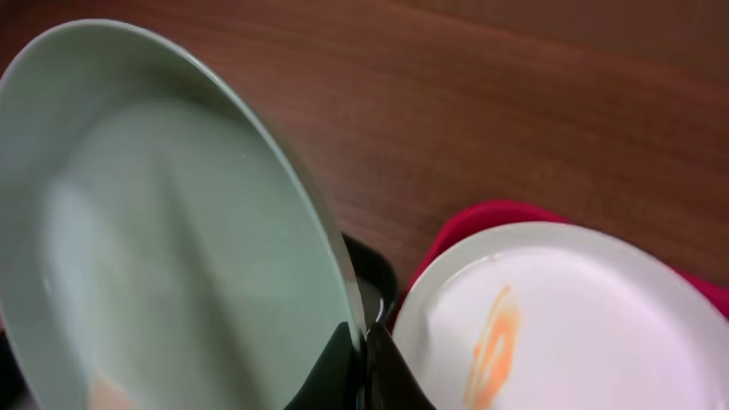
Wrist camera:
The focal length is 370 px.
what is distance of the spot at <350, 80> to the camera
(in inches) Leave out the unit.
13.8
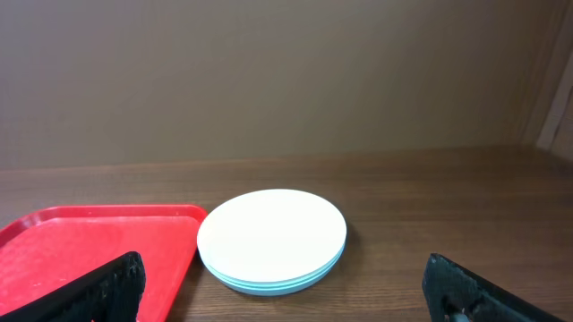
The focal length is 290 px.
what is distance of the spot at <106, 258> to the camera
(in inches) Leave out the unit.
14.2
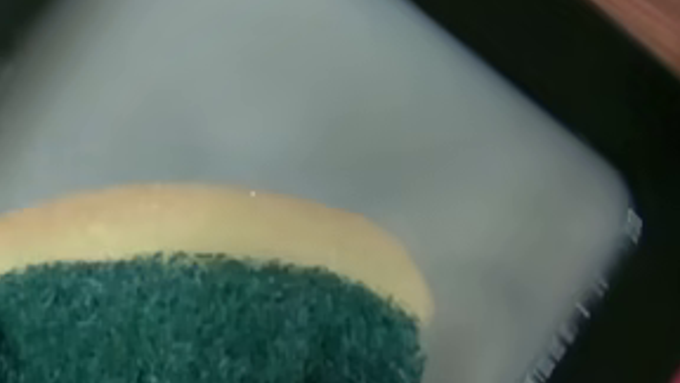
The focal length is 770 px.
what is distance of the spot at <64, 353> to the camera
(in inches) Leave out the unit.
2.7
